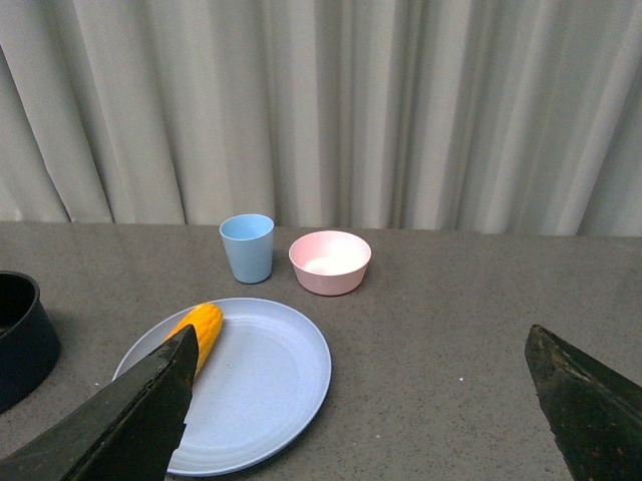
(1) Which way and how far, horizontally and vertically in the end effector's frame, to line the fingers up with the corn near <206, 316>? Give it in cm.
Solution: 14.4 left, then 23.5 down
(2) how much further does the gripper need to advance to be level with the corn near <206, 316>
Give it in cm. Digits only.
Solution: 28.6
